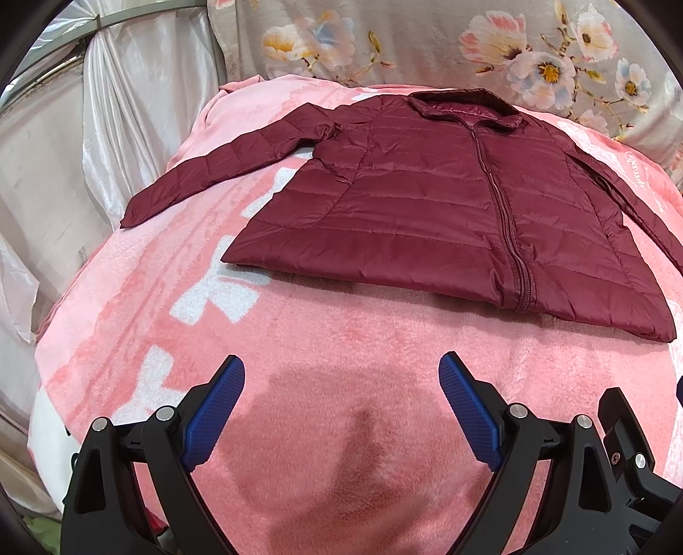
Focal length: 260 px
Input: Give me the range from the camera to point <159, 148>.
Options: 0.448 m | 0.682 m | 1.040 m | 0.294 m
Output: 0.448 m
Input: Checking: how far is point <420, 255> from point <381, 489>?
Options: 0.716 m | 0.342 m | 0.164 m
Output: 0.164 m
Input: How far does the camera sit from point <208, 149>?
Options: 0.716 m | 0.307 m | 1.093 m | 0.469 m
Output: 0.469 m
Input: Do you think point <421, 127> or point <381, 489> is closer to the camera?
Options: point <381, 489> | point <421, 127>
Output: point <381, 489>
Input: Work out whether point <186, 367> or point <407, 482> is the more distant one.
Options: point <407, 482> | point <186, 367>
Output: point <186, 367>
